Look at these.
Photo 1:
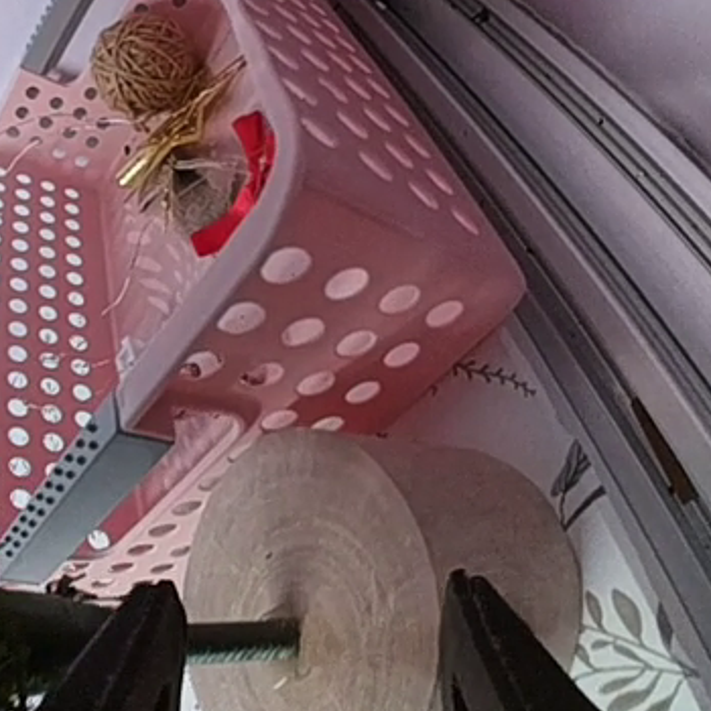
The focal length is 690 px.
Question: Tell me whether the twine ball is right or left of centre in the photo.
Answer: Left.

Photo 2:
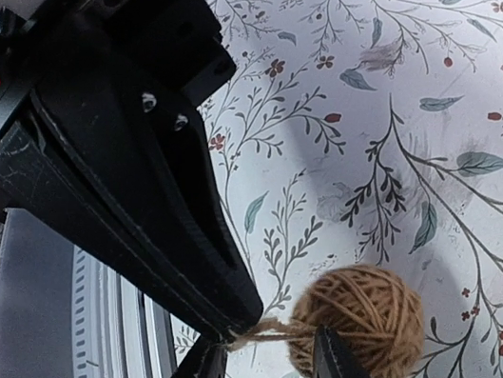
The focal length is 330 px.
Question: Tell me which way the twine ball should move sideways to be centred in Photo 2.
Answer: Left.

